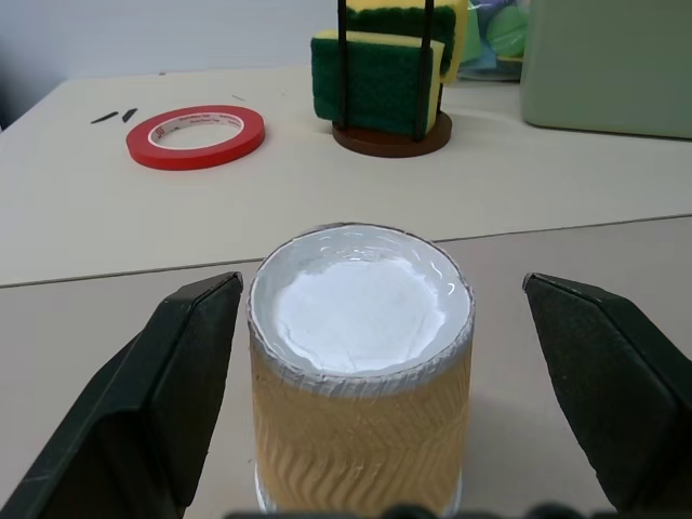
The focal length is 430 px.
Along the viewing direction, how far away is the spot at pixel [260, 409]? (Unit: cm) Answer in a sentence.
It's about 10.0 centimetres away.

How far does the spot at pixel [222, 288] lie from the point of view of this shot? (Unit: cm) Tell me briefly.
Looks like 8.9 centimetres.

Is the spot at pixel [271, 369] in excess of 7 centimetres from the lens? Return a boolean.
True

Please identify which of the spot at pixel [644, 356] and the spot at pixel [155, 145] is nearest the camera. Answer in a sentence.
The spot at pixel [644, 356] is nearer the lens.

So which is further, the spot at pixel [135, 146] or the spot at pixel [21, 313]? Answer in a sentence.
The spot at pixel [135, 146] is the more distant one.

